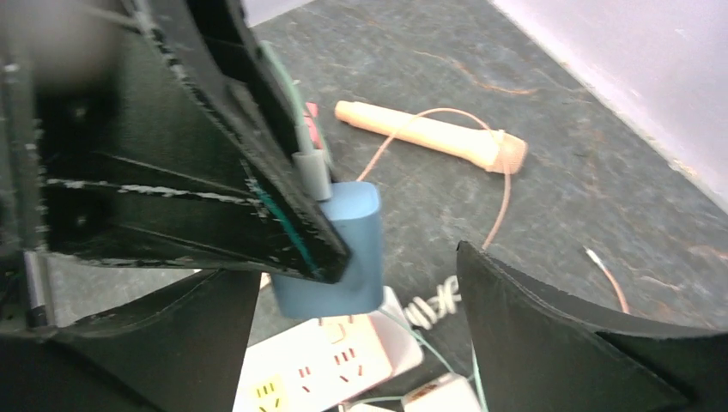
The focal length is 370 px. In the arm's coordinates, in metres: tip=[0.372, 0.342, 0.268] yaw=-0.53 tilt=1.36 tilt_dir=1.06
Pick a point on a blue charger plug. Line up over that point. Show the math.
Blue charger plug: pixel (309, 299)
Where the gripper would land: (359, 249)
Error right in the image ≈ -0.018 m
Error up in the image ≈ -0.021 m
Image right, in the arm's axes = (cos(yaw), sin(yaw)) = (cos(-0.53), sin(-0.53)) = (0.863, -0.506)
Image up, in the arm's axes = (-sin(yaw), cos(yaw)) = (0.506, 0.863)
Move = error right * image right + error up * image up = -0.018 * (0.863, -0.506) + (-0.021) * (0.506, 0.863) = (-0.026, -0.009) m
Goal = tip + move = (0.372, 0.342) + (-0.026, -0.009) = (0.346, 0.333) m
Length of the move = sqrt((-0.026)^2 + (-0.009)^2) = 0.028 m
Lined up before the move (within 0.02 m)? 0.028 >= 0.02, so no
